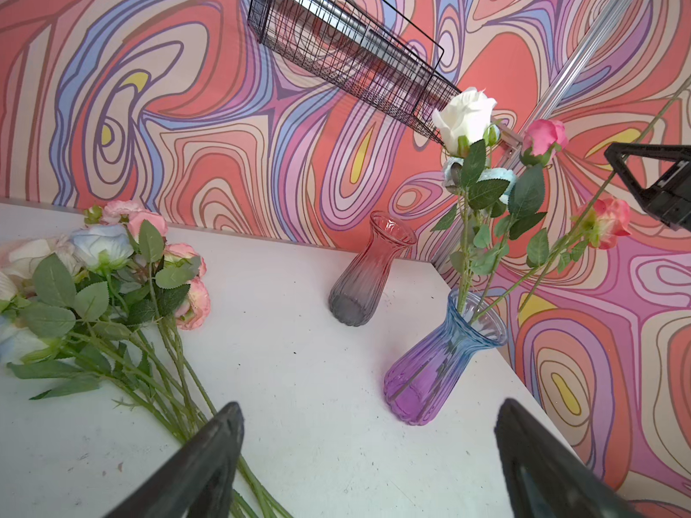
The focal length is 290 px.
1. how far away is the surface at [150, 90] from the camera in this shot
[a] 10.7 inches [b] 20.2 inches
b
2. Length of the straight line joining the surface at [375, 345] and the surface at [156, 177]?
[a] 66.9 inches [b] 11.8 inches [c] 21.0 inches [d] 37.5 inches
c
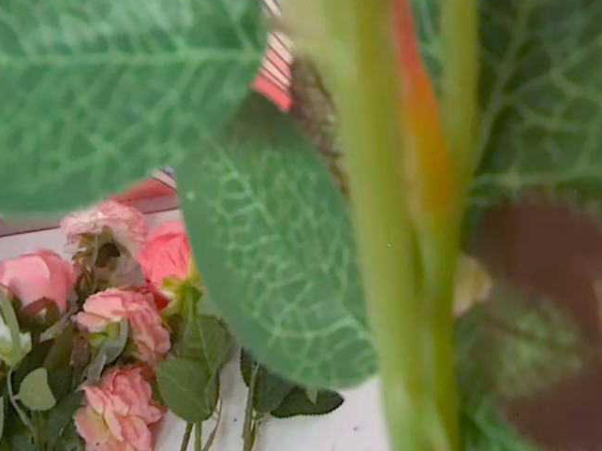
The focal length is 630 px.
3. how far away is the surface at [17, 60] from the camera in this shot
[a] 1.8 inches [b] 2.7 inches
b
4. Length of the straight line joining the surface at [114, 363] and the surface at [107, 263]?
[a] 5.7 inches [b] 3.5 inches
a
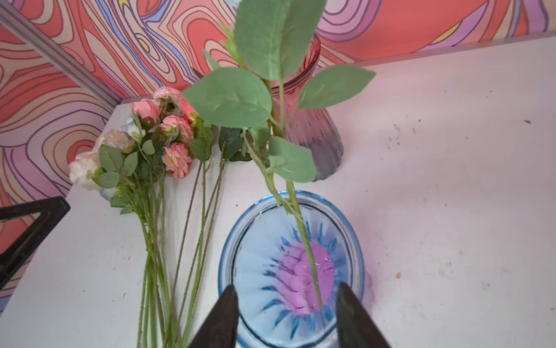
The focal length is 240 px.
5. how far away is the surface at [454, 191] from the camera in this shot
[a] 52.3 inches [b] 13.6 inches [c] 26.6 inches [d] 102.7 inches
b
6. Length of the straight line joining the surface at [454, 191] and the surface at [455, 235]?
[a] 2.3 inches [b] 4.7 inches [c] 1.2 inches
a
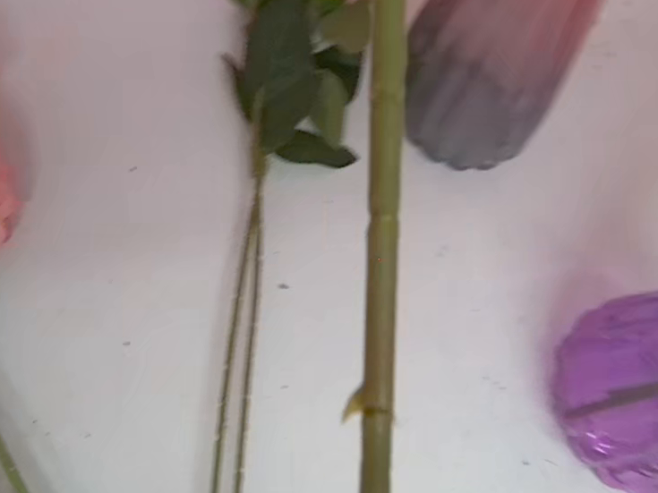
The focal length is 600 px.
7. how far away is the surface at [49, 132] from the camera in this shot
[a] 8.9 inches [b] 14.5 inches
b
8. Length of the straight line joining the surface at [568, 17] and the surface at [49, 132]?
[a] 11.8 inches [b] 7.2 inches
a
